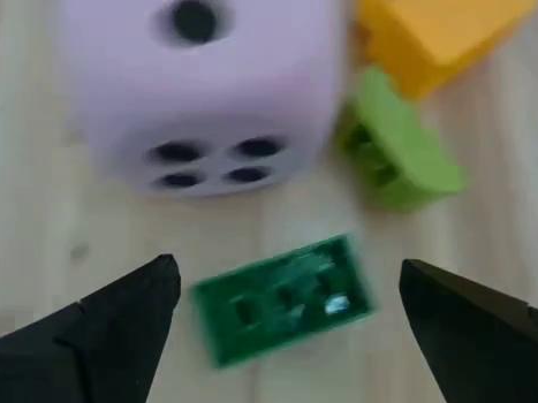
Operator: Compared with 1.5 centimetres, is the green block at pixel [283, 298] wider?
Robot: yes
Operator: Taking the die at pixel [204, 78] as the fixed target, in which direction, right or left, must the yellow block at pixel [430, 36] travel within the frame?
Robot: left
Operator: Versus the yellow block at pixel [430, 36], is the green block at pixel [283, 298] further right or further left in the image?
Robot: left
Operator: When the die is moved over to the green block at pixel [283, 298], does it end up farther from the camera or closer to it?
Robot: farther
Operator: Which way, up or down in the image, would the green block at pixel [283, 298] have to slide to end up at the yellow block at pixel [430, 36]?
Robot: up
